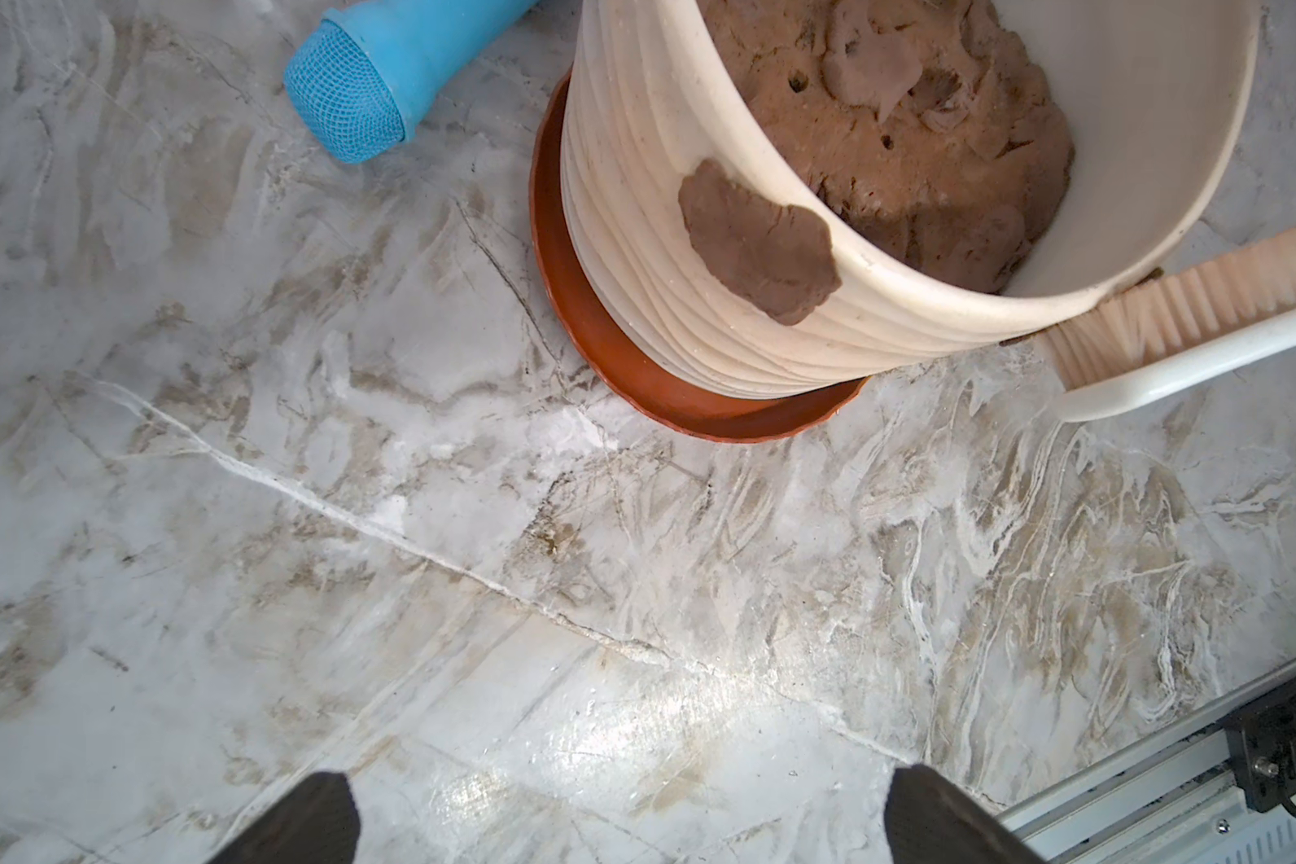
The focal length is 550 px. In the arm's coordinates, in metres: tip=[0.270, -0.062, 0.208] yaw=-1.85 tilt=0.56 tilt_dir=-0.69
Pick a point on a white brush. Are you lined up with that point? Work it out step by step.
White brush: pixel (1130, 343)
Going straight down, the gripper lands at: (531, 607)
Error right in the picture ≈ 0.151 m
Error up in the picture ≈ 0.090 m
Picture right, in the arm's axes = (cos(yaw), sin(yaw)) = (cos(-1.85), sin(-1.85)) = (-0.276, -0.961)
Picture up, in the arm's axes = (-sin(yaw), cos(yaw)) = (0.961, -0.276)
Move = error right × picture right + error up × picture up = 0.151 × (-0.276, -0.961) + 0.090 × (0.961, -0.276) = (0.045, -0.170) m
Target = tip + move = (0.270, -0.062) + (0.045, -0.170) = (0.315, -0.232) m
Length of the move = √(0.045² + (-0.170)²) = 0.176 m
Lined up (within 0.02 m)? 0.176 ≥ 0.02, so no
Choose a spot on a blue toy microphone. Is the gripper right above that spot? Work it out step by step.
Blue toy microphone: pixel (386, 51)
Going straight down, the gripper lands at: (531, 607)
Error right in the picture ≈ -0.065 m
Error up in the picture ≈ 0.228 m
Picture right, in the arm's axes = (cos(yaw), sin(yaw)) = (cos(-1.85), sin(-1.85)) = (-0.276, -0.961)
Picture up, in the arm's axes = (-sin(yaw), cos(yaw)) = (0.961, -0.276)
Move = error right × picture right + error up × picture up = -0.065 × (-0.276, -0.961) + 0.228 × (0.961, -0.276) = (0.237, 0.000) m
Target = tip + move = (0.270, -0.062) + (0.237, 0.000) = (0.507, -0.062) m
Length of the move = √(0.237² + 0.000²) = 0.237 m
Lined up (within 0.02 m)? 0.237 ≥ 0.02, so no
